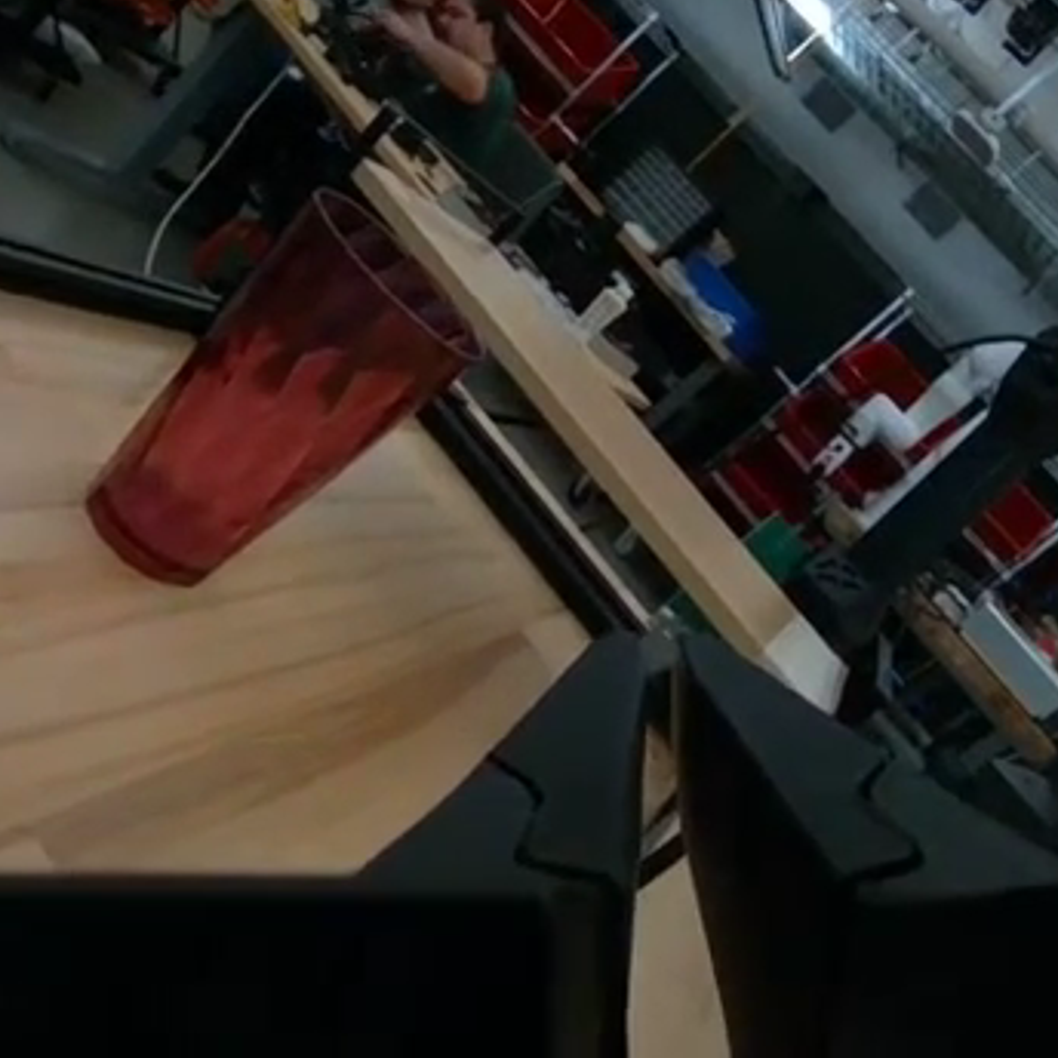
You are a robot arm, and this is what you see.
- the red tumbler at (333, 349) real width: 7.2 cm.
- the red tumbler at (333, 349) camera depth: 37.0 cm.
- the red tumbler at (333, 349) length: 17.1 cm.
